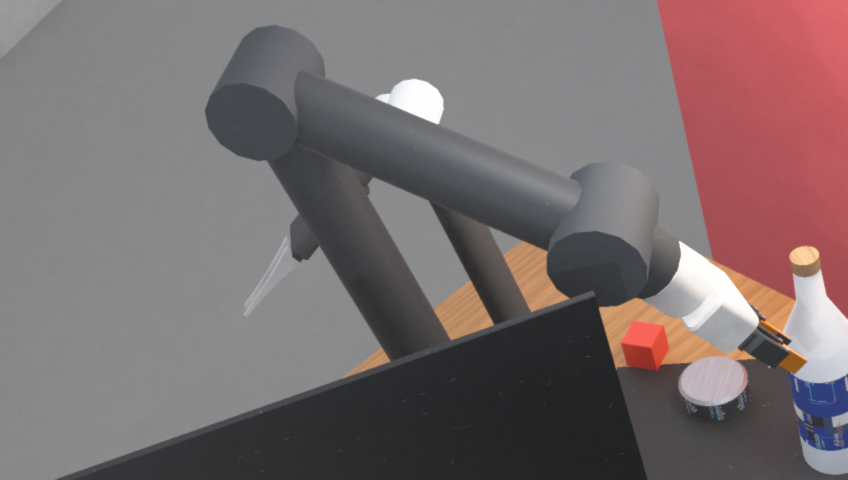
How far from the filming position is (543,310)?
128.1 cm

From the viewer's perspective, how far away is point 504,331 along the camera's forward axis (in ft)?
4.203

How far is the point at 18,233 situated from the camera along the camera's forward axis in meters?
4.399

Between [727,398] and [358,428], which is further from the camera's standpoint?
[727,398]

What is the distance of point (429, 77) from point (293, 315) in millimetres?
1033

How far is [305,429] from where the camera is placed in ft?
4.274

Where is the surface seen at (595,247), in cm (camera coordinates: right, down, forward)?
(15.4, 0.7, 133.0)

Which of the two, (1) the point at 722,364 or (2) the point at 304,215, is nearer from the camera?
(2) the point at 304,215

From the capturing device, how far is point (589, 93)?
13.498ft

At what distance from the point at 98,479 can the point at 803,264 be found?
29.28 inches

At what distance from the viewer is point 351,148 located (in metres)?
1.417

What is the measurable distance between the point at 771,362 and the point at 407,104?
1.497 ft

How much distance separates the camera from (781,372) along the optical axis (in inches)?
72.53

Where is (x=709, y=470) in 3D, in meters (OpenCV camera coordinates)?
(0.338, 0.273, 1.754)

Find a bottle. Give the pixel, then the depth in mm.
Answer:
[822,368], 1594 mm

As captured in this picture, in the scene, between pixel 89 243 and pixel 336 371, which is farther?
pixel 89 243

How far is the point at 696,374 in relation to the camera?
183.2cm

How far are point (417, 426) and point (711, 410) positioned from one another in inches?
23.23
